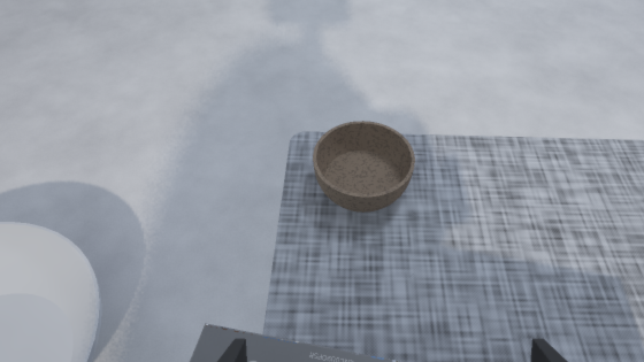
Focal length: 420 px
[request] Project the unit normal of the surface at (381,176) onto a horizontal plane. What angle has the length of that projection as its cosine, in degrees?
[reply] 90
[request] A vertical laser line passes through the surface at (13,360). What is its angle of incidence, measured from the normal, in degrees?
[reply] 0
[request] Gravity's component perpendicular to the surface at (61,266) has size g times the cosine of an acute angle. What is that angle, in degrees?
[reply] 50
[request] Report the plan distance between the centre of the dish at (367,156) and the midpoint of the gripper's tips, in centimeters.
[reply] 14.9
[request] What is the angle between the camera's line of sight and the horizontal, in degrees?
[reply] 51
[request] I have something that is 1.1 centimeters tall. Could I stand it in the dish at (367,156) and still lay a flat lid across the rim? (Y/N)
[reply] Y
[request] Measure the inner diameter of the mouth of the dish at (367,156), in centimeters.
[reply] 6.3
